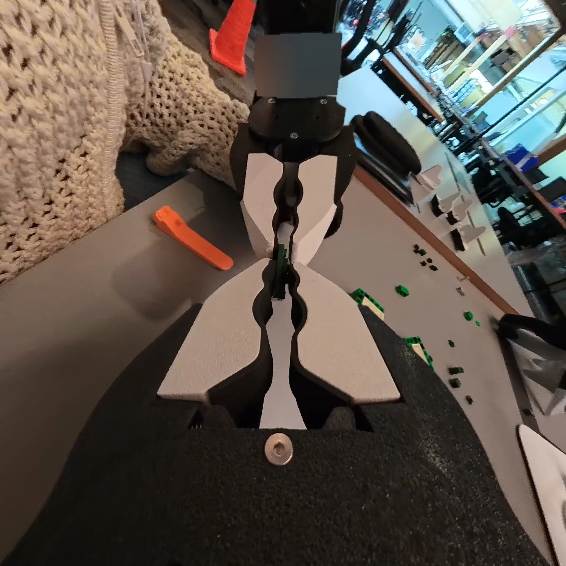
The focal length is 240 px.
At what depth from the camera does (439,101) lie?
489.4cm

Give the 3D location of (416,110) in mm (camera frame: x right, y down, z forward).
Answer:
(1264, -1635, 2304)

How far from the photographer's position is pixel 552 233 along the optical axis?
2.60 m

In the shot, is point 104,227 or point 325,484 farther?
point 104,227

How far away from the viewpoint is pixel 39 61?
9.8 centimetres

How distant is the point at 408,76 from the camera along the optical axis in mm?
2249

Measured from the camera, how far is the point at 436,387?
0.217 feet

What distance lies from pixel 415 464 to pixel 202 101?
32.1 cm

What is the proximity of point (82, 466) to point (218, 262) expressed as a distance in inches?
6.53

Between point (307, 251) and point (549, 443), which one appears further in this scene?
point (549, 443)

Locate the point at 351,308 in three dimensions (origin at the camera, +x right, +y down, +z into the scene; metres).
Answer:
(0.026, 0.010, 0.093)

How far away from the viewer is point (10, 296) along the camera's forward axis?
13.0cm

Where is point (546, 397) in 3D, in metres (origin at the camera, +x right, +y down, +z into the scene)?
(0.488, 0.213, 0.452)

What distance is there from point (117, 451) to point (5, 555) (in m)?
0.11

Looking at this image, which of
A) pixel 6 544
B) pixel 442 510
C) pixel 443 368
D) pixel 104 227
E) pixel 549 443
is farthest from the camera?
pixel 549 443

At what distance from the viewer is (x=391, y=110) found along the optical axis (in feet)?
3.13

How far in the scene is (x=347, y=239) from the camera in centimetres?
34.7

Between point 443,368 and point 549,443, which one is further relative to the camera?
point 549,443

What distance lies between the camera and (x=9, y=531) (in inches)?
3.82

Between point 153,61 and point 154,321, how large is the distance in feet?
0.72

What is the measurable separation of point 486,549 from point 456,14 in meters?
7.16

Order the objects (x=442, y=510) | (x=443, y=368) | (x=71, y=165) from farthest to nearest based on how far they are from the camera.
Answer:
(x=443, y=368), (x=71, y=165), (x=442, y=510)

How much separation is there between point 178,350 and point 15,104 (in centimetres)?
12.4
